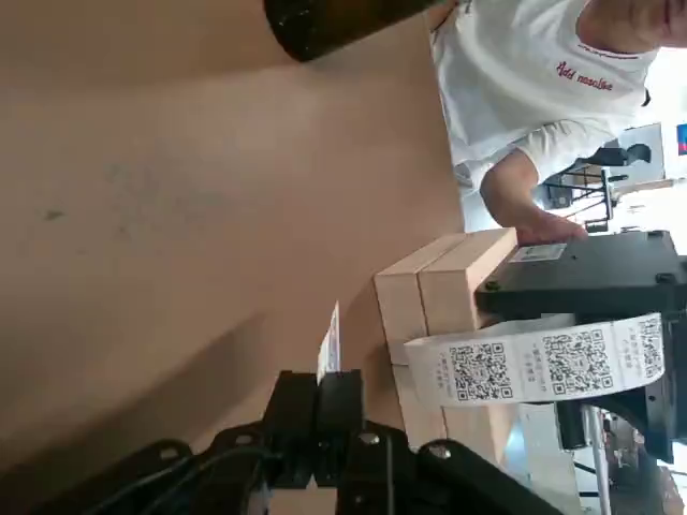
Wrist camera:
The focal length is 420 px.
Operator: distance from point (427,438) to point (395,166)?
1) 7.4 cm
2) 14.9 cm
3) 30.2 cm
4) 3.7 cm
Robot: 3
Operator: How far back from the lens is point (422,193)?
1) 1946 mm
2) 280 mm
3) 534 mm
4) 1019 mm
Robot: 3
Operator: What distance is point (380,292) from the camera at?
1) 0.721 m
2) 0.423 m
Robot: 2
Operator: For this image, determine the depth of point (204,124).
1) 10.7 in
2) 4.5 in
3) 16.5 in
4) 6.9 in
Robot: 1
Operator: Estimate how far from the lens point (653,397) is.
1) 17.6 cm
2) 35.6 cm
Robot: 2
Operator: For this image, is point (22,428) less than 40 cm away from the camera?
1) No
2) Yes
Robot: 2
